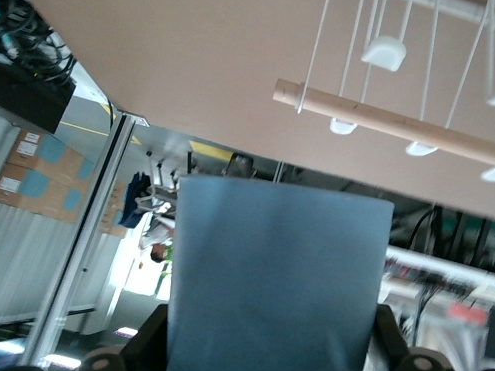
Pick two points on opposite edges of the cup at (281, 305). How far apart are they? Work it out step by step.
True size: about 6.6 cm
Opposite edges: (170, 297), (374, 312)
Size in pixels = sqrt((374 - 170)^2 + (312 - 297)^2) = 205 px
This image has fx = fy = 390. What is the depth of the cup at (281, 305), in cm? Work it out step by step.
Distance = focal length * true size / size in pixels = 390 * 6.6 / 205 = 12.6 cm
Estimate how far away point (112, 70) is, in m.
0.695
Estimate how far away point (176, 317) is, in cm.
12.1
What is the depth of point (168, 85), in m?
0.696
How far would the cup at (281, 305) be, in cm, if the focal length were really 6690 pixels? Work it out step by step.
Distance = focal length * true size / size in pixels = 6690 * 6.6 / 205 = 215.4 cm
